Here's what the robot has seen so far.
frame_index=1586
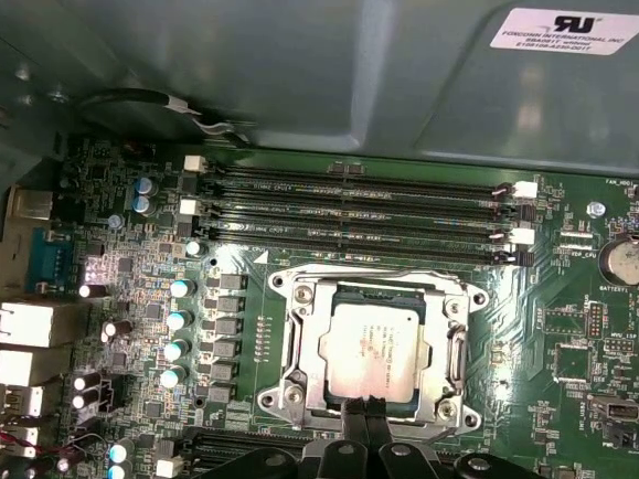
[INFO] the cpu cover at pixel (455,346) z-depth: 8 inches
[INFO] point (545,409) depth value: 8 inches
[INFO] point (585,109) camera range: 6 inches
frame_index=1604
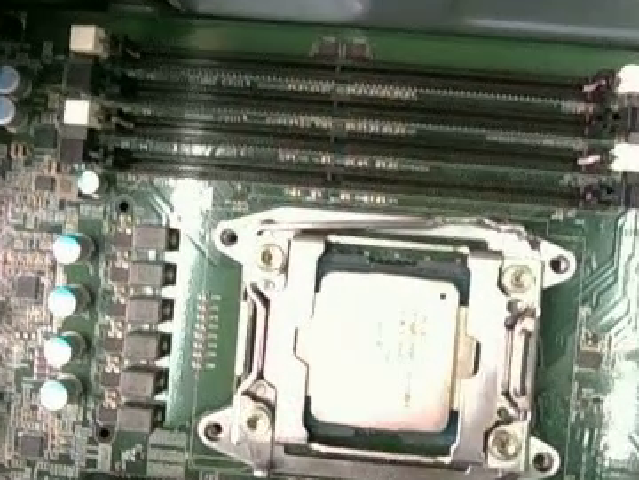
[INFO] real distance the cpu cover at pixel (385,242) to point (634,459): 4 inches
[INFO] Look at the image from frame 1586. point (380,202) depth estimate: 8 inches
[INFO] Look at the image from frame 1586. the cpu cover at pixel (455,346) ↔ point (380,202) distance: 3 inches
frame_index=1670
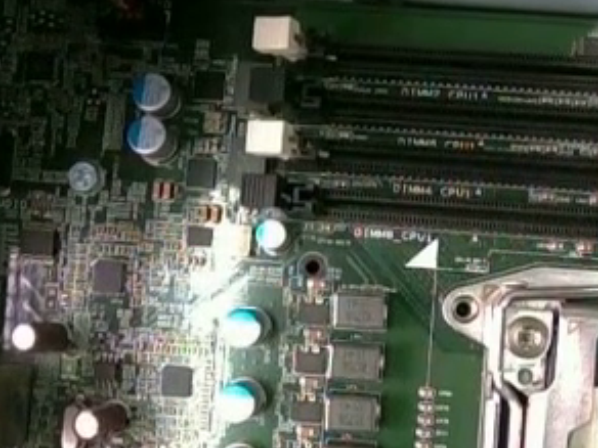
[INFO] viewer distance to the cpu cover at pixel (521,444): 6 inches
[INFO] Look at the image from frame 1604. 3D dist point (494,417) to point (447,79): 4 inches
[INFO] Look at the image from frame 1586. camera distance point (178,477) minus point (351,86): 2 inches
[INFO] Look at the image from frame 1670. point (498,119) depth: 7 inches
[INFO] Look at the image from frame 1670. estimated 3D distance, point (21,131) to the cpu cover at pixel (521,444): 5 inches
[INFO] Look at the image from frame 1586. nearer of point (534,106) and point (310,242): point (534,106)
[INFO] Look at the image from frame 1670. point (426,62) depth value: 7 inches
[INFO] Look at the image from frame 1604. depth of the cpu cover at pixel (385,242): 8 inches
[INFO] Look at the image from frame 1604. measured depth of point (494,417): 8 inches
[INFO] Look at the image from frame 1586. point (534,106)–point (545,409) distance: 5 inches
